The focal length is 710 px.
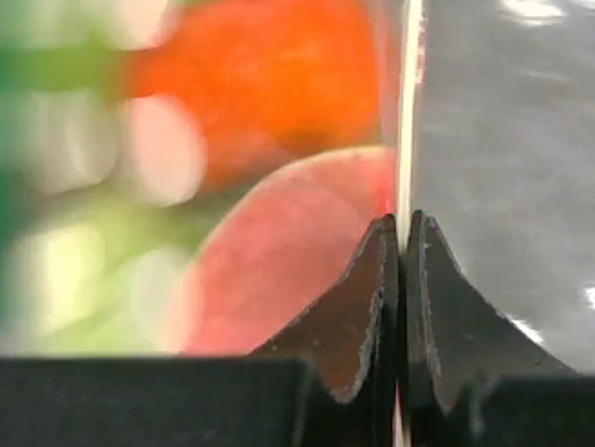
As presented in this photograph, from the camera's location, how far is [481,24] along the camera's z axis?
0.304 m

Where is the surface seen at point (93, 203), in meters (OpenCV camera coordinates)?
(-0.089, -0.010, 0.333)

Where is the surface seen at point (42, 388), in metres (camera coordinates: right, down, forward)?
(-0.012, 0.008, 0.037)

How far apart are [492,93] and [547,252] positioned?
7.6 centimetres

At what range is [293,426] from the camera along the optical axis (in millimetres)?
37

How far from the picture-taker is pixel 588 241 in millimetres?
304

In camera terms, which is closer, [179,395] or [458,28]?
[179,395]

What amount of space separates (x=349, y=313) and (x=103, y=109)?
0.841 ft

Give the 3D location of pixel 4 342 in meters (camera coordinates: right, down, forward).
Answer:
(-0.144, 0.058, 0.388)

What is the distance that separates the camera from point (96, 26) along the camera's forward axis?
0.327 meters

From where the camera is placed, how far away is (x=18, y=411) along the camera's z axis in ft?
0.119

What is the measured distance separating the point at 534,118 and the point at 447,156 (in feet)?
0.140

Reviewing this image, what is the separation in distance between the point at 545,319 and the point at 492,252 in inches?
1.51

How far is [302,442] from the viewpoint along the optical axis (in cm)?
3.8

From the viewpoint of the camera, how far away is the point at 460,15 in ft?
1.003

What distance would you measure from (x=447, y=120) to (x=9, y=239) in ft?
0.665

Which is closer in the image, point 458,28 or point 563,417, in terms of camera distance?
point 563,417

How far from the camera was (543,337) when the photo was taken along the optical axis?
12.42 inches

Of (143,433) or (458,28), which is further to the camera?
(458,28)

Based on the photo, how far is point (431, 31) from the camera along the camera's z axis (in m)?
0.310
